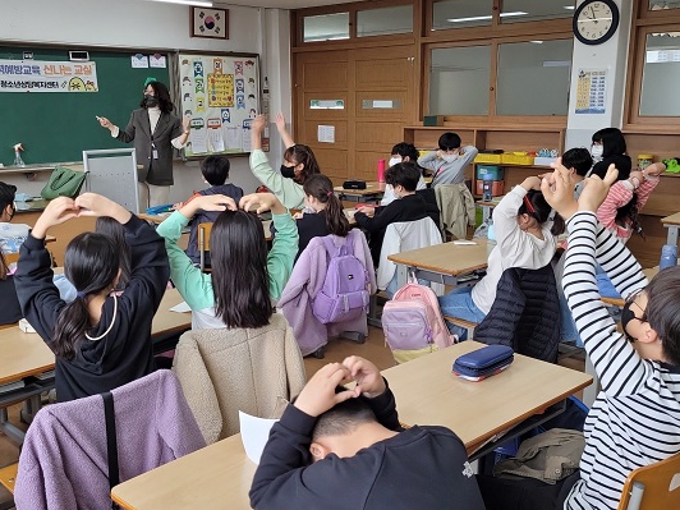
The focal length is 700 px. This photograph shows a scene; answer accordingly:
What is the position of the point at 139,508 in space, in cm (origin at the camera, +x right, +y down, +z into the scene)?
(-43, 54, 149)

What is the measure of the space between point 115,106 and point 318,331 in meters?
4.80

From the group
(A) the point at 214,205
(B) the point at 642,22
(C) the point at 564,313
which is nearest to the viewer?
(A) the point at 214,205

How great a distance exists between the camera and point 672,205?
6.69 metres

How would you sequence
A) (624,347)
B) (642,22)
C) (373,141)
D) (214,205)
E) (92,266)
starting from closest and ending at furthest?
1. (624,347)
2. (92,266)
3. (214,205)
4. (642,22)
5. (373,141)

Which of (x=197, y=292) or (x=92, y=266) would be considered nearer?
(x=92, y=266)

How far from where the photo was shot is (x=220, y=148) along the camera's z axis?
9.00 metres

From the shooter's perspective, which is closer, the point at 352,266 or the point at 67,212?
the point at 67,212

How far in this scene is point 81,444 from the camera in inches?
71.7

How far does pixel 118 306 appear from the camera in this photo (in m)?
2.08

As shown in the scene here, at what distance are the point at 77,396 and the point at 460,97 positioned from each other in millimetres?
6653

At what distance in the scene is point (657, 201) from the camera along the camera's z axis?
6.75m

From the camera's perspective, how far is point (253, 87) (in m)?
9.35

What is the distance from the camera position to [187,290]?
2488mm

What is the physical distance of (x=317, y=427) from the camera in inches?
53.7

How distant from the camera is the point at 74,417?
1.79m

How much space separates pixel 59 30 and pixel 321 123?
342cm

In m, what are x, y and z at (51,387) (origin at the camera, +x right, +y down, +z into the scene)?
(-1.03, 0.48, 2.50)

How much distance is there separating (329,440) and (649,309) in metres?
0.79

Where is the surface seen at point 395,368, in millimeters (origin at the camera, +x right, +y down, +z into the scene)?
(182, 374, 2294)

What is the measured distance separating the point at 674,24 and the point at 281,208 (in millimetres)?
5249

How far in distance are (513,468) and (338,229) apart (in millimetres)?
2366

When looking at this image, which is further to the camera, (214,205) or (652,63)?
(652,63)
